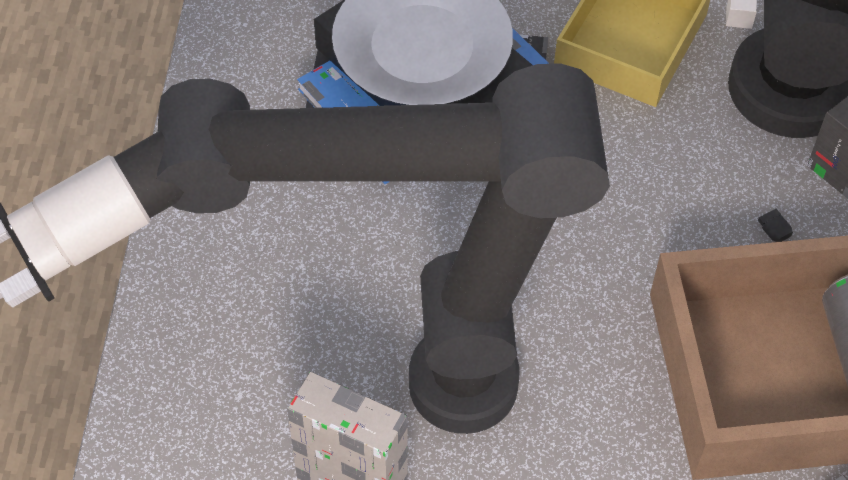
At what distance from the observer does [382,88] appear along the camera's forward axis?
154.5 cm

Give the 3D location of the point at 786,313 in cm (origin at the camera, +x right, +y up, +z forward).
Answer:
(35.4, -7.2, 150.8)

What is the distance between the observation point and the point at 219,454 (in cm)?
142.3

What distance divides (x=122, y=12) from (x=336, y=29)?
4.124 feet

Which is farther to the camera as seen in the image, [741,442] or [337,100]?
[337,100]

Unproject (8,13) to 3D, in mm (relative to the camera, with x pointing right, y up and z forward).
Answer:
(-738, 402, 2739)

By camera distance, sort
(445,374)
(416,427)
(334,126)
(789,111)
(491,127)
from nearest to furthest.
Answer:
1. (491,127)
2. (334,126)
3. (445,374)
4. (416,427)
5. (789,111)

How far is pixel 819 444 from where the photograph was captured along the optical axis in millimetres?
1380

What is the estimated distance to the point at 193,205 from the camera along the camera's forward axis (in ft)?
4.312

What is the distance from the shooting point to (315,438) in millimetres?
1276

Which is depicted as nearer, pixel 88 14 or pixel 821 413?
pixel 821 413

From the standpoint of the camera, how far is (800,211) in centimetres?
157.8

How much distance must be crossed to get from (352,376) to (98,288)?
3.470ft

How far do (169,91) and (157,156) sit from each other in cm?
6.5

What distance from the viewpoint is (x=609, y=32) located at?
1.704m

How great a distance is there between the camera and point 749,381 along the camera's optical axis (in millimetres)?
1466

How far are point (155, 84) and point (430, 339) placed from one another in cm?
145.8
